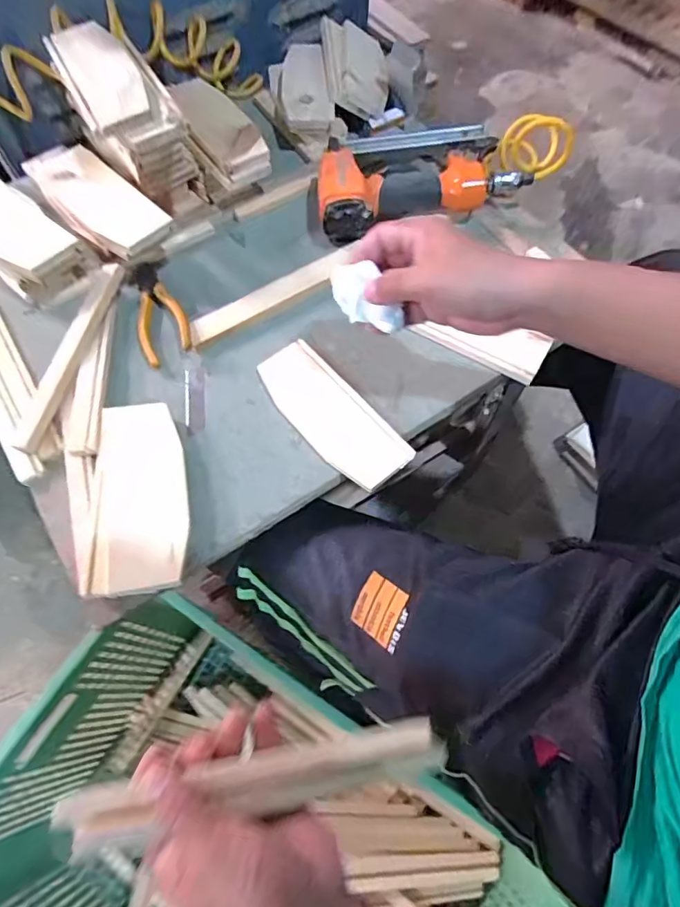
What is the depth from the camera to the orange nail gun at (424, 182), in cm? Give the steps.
Opposite edges: (321, 228), (533, 171)
Real size across the line of sight ≈ 27.8 cm
Size in pixels = √((533 - 321)² + (228 - 171)²) = 220 px
Focal length ≈ 500 px
Distance from the camera = focal length × real size / size in pixels = 500 × 27.8 / 220 = 63.2 cm
